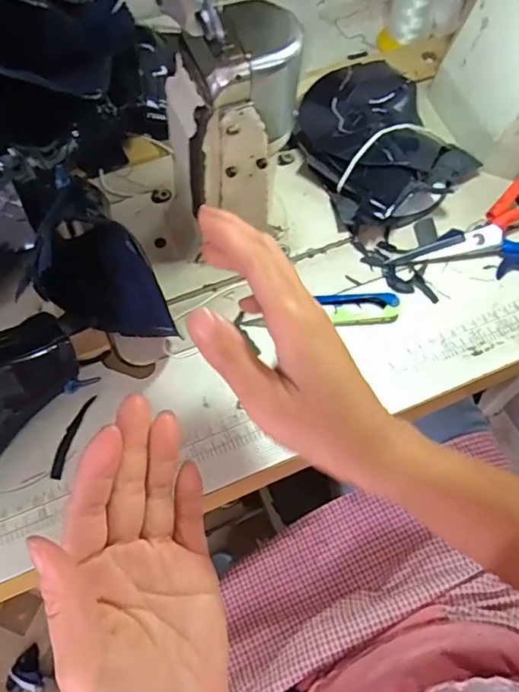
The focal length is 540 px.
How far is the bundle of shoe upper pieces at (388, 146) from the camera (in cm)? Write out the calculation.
Endpoints: (319, 78), (428, 213)
True span ≈ 15.1 cm
Span in pixels = √((428 - 319)² + (213 - 78)²) = 174 px
Depth = focal length · true span / span in pixels = 540 · 15.1 / 174 = 46.9 cm
